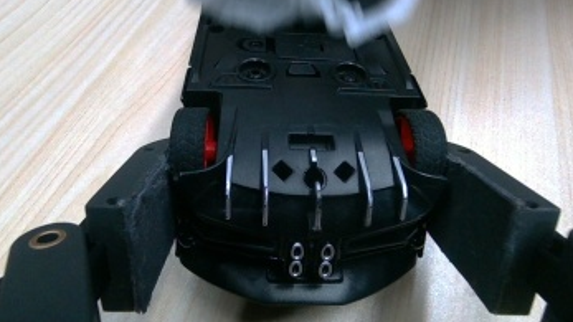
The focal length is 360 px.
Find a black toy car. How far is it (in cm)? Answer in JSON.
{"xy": [306, 129], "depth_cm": 7.8}
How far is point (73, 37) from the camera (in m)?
0.179
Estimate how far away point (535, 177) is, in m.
0.122
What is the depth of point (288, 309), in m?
0.104
